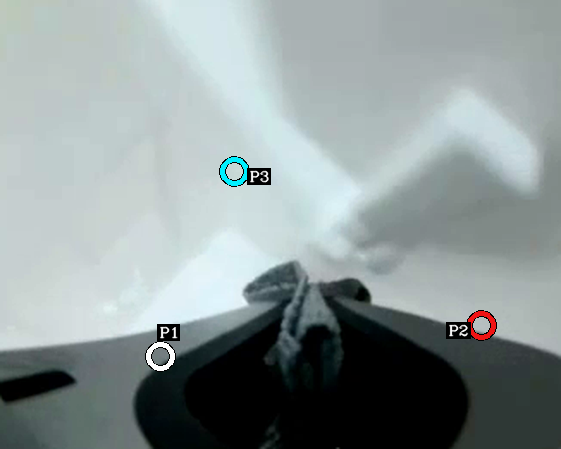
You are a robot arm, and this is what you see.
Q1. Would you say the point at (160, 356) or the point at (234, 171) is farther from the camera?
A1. the point at (234, 171)

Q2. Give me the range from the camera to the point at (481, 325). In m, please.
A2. 0.141 metres

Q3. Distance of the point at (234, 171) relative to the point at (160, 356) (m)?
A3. 0.121 metres

